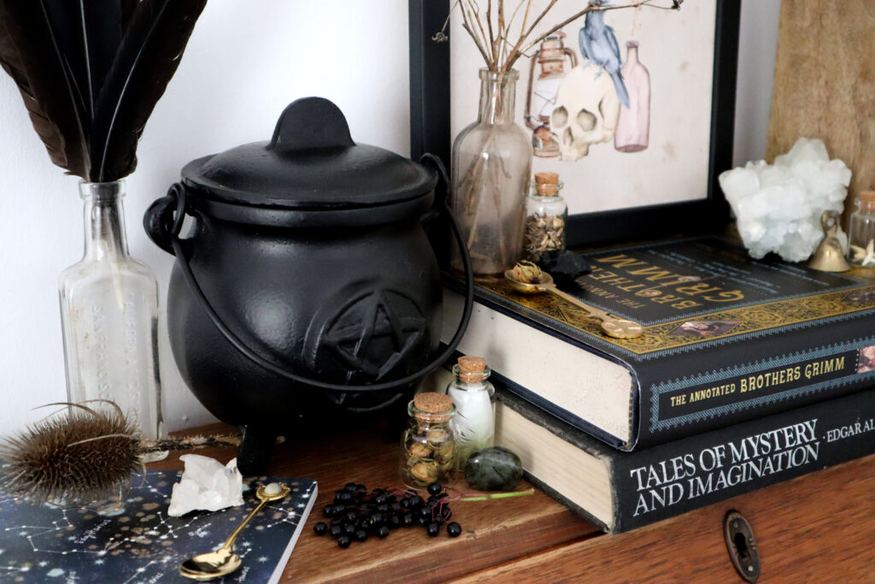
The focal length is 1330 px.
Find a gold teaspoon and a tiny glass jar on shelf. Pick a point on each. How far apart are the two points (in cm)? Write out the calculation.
Gold teaspoon: at (606, 319), depth ≈ 72.7 cm
Tiny glass jar on shelf: at (472, 407), depth ≈ 72.8 cm
Gap in the image plane ≈ 8.8 cm
Depth gap = 72.8 − 72.7 = 0.1 cm
Distance = √(gap in the image plane² + depth gap²) = √(8.8² + 0.1²) = 8.8 cm
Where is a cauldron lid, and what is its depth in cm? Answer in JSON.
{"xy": [310, 168], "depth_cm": 67.8}
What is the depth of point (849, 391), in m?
0.747
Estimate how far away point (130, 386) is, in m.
0.740
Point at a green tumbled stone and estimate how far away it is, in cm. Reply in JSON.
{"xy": [494, 469], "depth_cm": 70.4}
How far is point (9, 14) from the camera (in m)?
0.630
